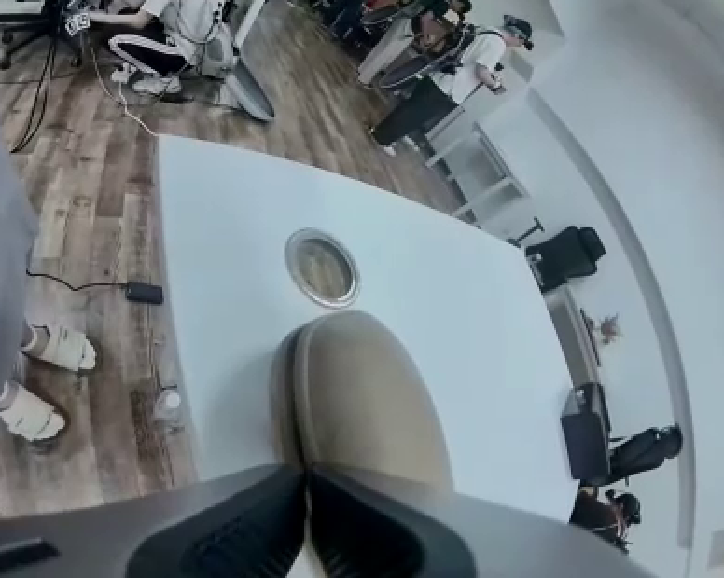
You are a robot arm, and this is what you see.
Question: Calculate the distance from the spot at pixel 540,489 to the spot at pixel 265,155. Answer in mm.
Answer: around 557 millimetres

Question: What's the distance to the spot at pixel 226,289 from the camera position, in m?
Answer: around 0.144 metres

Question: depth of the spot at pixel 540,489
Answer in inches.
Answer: around 13.6 inches

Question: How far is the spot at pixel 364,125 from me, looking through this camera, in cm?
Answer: around 258.6 centimetres

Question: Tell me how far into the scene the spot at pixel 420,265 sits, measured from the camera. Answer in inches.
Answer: around 12.3 inches

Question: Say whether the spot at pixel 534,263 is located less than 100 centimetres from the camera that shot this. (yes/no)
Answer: no

